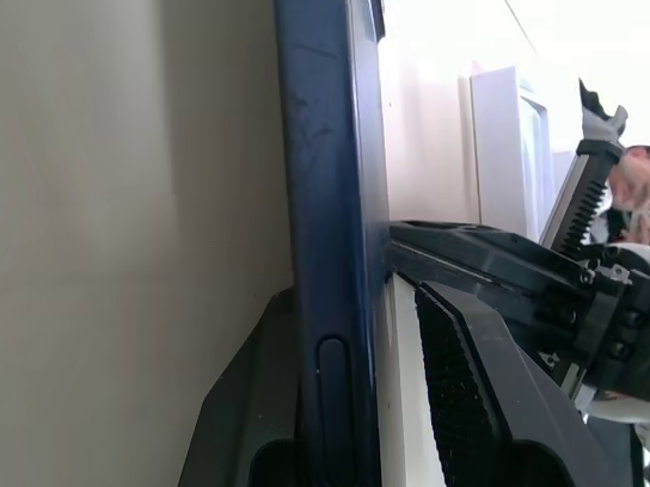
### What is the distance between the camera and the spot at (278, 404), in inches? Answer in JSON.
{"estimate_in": 2.5}

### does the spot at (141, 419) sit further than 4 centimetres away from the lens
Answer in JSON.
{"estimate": true}

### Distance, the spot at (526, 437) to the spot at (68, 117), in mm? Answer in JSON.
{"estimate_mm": 75}

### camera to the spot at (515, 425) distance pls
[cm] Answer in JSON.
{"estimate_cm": 5.8}

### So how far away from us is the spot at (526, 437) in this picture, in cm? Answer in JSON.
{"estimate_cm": 5.7}

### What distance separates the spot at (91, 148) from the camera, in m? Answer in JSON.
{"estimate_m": 0.070}

